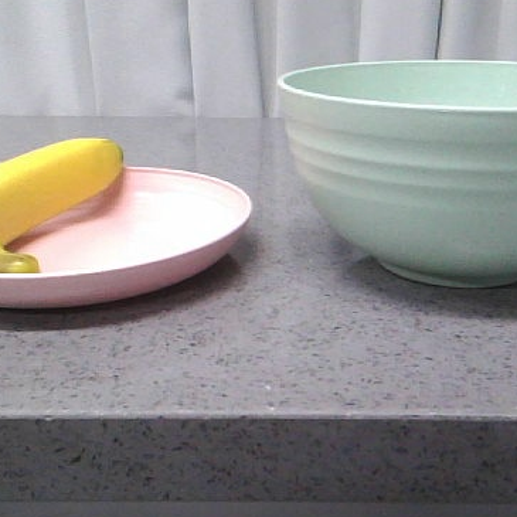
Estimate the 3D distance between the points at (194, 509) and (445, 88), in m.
0.31
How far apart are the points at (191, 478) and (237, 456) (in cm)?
2.0
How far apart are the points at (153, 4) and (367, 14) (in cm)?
24.4
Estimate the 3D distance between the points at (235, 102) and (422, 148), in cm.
59.0
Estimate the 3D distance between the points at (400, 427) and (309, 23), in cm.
66.0
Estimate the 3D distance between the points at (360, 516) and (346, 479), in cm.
4.0
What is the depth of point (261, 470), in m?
0.26
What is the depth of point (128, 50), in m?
0.80
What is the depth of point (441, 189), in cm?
28.7
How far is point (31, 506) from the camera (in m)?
0.29
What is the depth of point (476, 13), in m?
0.79
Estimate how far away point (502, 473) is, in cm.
26.0
